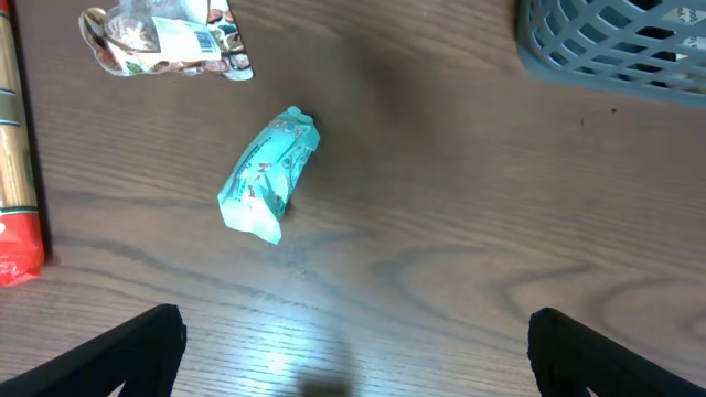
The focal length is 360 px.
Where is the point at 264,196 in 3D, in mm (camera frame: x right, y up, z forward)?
(-72, 2, 282)

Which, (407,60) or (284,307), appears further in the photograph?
(407,60)

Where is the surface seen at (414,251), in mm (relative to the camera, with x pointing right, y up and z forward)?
(55, -50, 338)

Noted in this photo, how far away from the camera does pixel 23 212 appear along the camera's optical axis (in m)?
0.293

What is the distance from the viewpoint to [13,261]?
0.284 meters

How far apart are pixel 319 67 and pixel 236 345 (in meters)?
0.270

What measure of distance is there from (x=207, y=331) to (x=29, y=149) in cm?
23.0

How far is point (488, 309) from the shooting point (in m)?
0.337

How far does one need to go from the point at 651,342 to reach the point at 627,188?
0.502 ft

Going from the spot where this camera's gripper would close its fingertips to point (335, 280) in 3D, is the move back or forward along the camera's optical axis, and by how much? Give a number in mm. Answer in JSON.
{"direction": "forward", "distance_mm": 234}

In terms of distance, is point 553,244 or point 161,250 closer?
point 161,250

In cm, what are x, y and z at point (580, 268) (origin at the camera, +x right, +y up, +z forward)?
(22.2, -6.8, 35.0)

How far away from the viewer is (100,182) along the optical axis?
32.1 cm

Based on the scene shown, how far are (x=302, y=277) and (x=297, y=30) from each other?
24.1 cm

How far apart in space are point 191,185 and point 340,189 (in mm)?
137

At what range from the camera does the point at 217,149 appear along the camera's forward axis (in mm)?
334

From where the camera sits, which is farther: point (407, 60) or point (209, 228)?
point (407, 60)

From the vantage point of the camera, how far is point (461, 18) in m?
0.371

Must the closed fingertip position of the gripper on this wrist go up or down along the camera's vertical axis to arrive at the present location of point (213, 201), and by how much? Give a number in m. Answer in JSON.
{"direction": "up", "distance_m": 0.032}

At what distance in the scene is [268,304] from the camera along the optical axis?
322mm

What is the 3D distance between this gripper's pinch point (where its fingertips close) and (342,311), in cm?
24.1

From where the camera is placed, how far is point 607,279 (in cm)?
35.0

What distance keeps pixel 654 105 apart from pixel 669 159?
59 mm

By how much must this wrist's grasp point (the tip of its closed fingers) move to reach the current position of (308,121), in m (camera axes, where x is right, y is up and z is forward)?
(-0.039, 0.100, 0.212)

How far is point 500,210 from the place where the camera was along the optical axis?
1.147 feet
